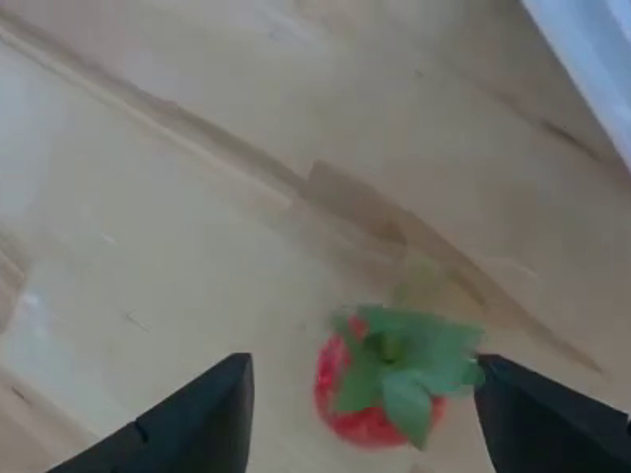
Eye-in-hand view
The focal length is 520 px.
Prompt: What's the range from the camera to the strawberry near (383, 382)?
Response: 13 centimetres

Prompt: what in-plane offset gets the end effector aligned with the strawberry near (383, 382) in the wrist cam view
Response: right: 0 centimetres; down: 1 centimetre

